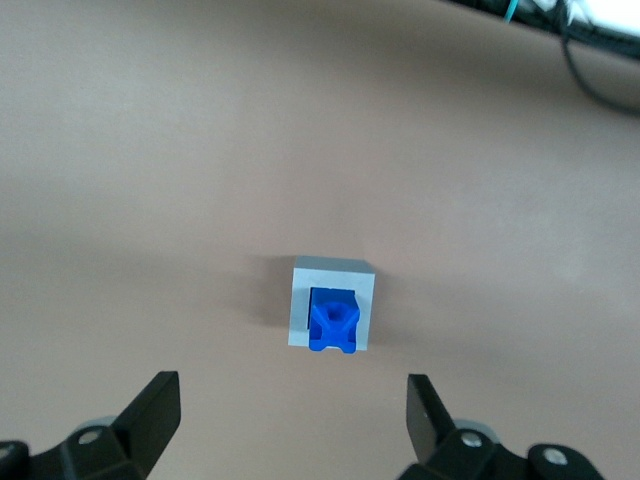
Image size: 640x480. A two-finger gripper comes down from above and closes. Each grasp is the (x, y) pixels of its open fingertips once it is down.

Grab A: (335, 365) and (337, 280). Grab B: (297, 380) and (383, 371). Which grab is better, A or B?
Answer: A

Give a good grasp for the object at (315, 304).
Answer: [[288, 322], [377, 324]]

